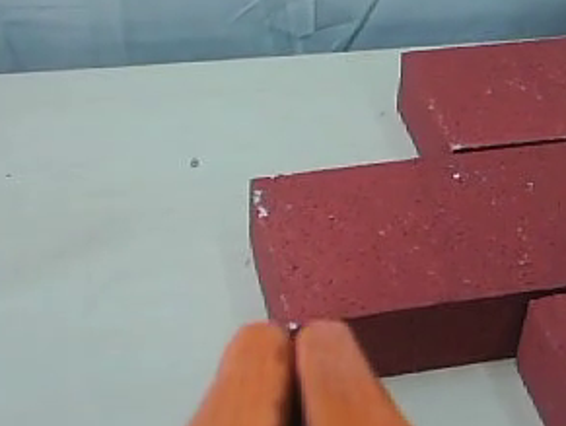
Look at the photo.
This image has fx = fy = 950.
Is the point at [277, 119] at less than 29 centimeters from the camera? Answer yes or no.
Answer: no
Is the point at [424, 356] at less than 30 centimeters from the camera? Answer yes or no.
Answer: no
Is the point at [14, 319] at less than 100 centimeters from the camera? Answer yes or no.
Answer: yes
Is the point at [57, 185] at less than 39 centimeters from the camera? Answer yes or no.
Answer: no
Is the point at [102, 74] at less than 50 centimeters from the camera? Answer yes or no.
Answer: no
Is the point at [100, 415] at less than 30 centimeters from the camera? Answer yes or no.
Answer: no
